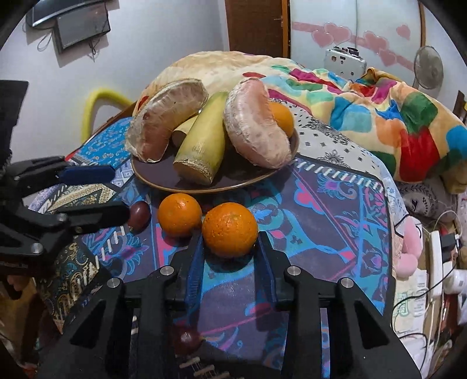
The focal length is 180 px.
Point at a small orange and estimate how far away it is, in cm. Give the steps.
Location: (229, 225)
Opposite edges: (217, 206), (242, 255)
Apparent span = sqrt((242 - 217)^2 + (255 - 206)^2) = 55 px
True span ≈ 3.5 cm
Depth = focal length * true span / apparent span = 180 * 3.5 / 55 = 11.5 cm
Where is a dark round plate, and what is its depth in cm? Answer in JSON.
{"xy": [235, 173], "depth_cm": 15.7}
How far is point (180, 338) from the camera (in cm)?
7.5
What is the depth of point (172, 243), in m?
0.132
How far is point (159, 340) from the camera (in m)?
0.040
